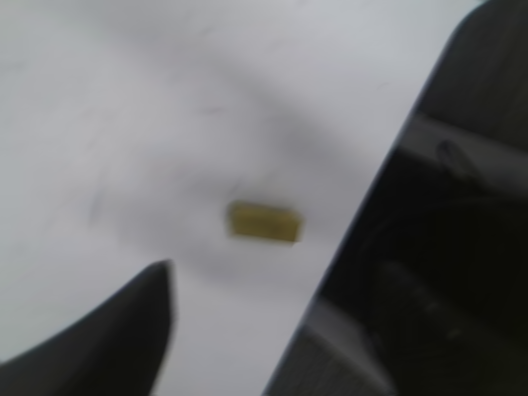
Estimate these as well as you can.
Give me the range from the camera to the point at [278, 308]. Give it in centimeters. 21.3 centimetres.
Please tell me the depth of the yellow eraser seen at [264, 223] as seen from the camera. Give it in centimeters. 18.8 centimetres.
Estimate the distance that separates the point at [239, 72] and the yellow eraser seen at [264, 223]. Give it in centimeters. About 7.2 centimetres apart.
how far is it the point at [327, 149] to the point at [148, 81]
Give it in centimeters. Approximately 9.2 centimetres.
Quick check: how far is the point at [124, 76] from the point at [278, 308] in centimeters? Close to 13.7 centimetres.
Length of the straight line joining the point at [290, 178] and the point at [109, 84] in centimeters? Around 9.5 centimetres, point to point.
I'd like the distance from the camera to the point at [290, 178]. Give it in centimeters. Roughly 20.3 centimetres.
